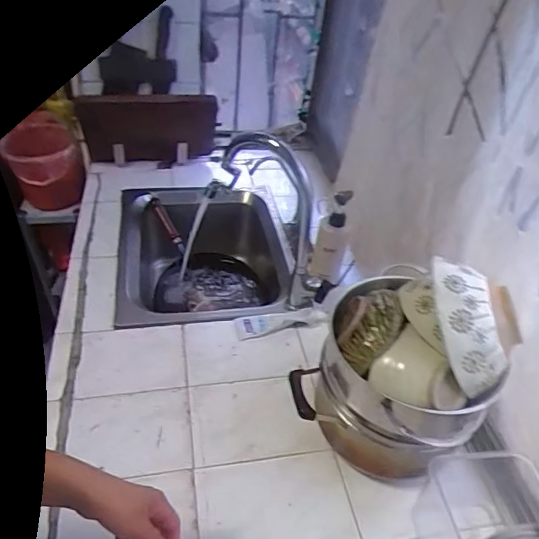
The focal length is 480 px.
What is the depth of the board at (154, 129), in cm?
123.3
